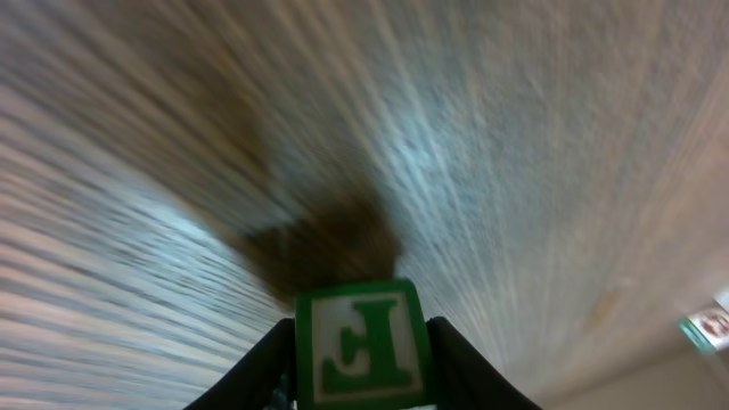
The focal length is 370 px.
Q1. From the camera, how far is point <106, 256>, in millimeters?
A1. Maybe 61 mm.

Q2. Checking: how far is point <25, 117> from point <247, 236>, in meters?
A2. I'd say 0.035 m.

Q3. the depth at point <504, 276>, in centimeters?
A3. Around 12.2 cm.

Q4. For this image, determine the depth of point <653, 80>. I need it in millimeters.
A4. I'd estimate 69 mm.

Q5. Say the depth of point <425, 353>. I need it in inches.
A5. Its depth is about 3.2 in.

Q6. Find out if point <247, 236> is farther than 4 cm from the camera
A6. yep

